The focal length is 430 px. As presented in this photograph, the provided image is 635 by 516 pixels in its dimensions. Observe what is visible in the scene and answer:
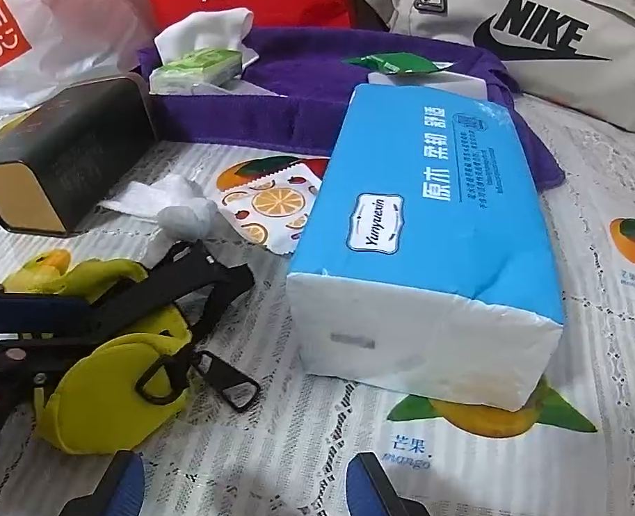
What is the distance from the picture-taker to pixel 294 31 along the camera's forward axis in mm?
420

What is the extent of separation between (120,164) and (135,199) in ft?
0.15

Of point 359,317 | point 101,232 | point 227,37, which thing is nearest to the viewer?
point 359,317

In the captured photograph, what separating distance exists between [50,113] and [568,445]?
0.34m

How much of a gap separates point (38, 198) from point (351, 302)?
204mm

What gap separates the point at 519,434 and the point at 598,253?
0.13 metres

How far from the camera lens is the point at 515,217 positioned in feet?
0.45

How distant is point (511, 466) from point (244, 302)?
0.13m

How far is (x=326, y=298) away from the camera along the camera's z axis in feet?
0.42

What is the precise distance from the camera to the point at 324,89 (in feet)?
1.17

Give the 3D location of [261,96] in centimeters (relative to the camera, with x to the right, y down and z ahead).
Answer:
(-3.3, -10.8, 26.8)

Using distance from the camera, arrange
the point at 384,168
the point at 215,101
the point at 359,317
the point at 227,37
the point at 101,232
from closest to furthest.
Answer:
the point at 359,317 → the point at 384,168 → the point at 101,232 → the point at 215,101 → the point at 227,37

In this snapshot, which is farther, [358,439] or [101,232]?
[101,232]

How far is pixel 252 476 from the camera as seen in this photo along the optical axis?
13.0 centimetres

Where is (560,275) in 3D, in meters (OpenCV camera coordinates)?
(0.127, 0.002, 0.197)

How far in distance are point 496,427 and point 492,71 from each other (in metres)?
0.31

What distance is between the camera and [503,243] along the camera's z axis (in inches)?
5.06

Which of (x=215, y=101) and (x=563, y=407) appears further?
(x=215, y=101)

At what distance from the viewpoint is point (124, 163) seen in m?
0.28

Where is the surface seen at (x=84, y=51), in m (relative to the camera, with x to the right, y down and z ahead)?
(-0.254, -0.261, 0.412)

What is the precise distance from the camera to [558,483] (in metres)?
0.12

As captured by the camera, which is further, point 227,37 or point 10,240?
point 227,37

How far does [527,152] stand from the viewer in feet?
0.80
